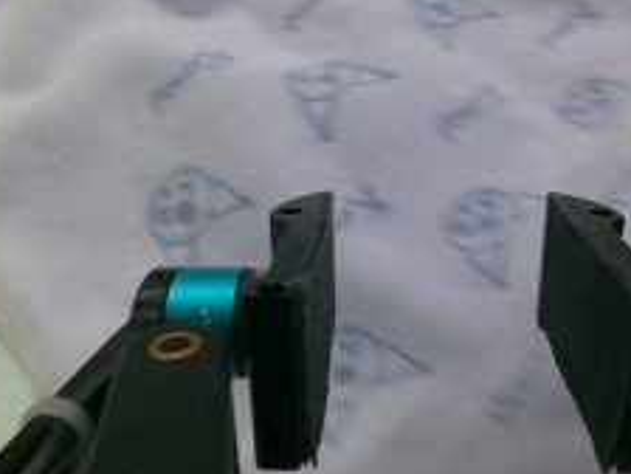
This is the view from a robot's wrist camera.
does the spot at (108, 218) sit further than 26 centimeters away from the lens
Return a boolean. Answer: False
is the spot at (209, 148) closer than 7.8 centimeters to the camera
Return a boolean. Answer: False
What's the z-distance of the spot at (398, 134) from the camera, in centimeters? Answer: 18.1 centimeters
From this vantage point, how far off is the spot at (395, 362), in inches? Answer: 5.9 inches
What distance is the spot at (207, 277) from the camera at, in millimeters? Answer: 88 millimeters
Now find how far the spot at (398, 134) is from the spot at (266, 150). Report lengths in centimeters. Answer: 4.0 centimeters
